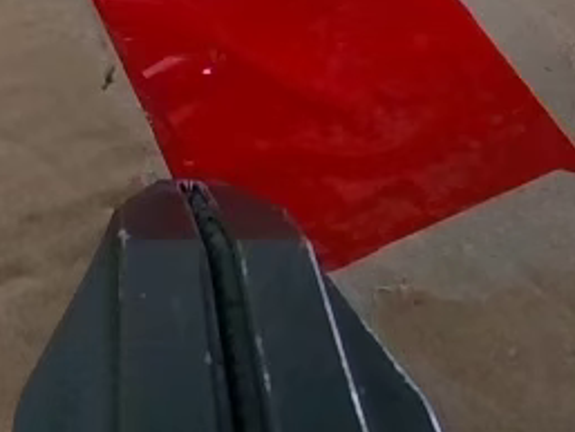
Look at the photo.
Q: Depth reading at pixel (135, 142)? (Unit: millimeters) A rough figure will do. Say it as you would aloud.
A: one hundred ten millimetres
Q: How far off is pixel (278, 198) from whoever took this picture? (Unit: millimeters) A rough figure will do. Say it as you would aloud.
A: one hundred fourteen millimetres
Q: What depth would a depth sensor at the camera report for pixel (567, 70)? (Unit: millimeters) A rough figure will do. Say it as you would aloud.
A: one hundred thirty-three millimetres
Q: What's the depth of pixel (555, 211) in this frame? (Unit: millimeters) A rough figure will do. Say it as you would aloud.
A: one hundred twenty-two millimetres
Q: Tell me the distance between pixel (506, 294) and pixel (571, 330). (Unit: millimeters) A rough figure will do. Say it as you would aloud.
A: eight millimetres
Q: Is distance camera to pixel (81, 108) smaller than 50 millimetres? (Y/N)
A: N
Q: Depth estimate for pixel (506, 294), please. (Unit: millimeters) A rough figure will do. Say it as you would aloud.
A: one hundred fourteen millimetres
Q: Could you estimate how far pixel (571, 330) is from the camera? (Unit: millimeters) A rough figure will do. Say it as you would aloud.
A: one hundred fourteen millimetres
